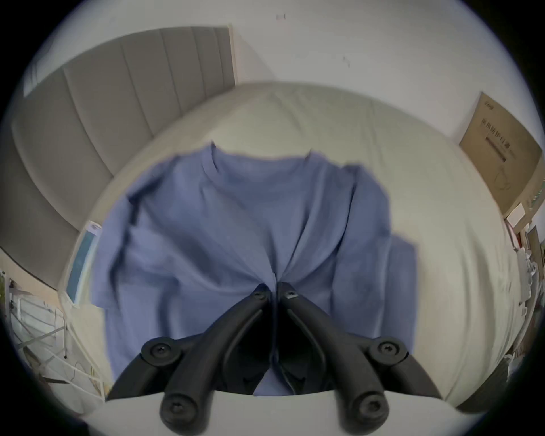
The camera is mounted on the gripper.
Question: Estimate how far from the lens the surface at <196, 298> is. (in cm) A rough figure will do.
Answer: 13

Question: How much more distant from the viewpoint is the surface at <285, 102> than the shirt at pixel <236, 222>, in cm? A rough figure will do.
Answer: 25

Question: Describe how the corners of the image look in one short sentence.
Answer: The corners are darkened to black by the wide-angle lens's vignetting.

Question: Estimate how far from the lens the surface at <283, 129> is. (in cm) A rough figure will do.
Answer: 30

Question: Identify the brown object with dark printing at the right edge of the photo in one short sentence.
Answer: It is a cardboard box.

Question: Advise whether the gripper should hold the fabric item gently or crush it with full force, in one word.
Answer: Gently

